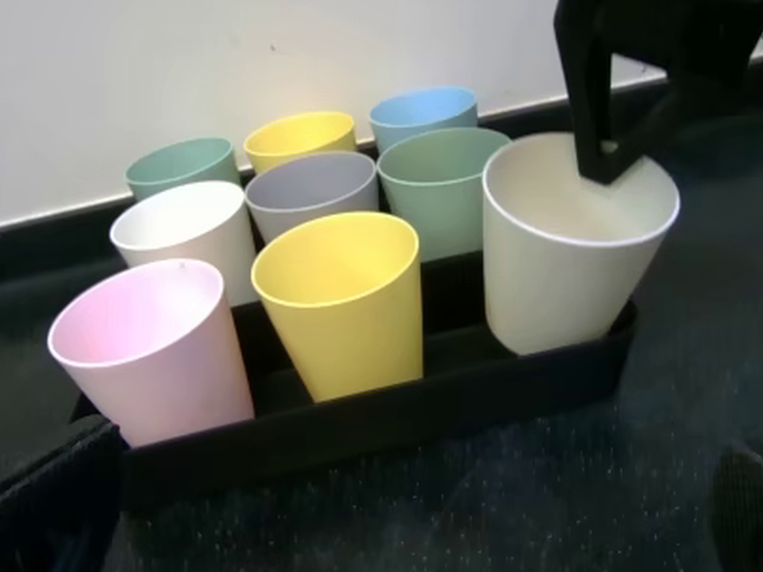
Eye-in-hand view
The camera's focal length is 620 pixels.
**Question:** To move the pink cup away from the middle of the image, do I slide it right or left?
**Answer:** Left

**Question:** After the wrist spins the camera 360 degrees about its viewing axis, where does the pink cup appear, left or right?
**Answer:** Left

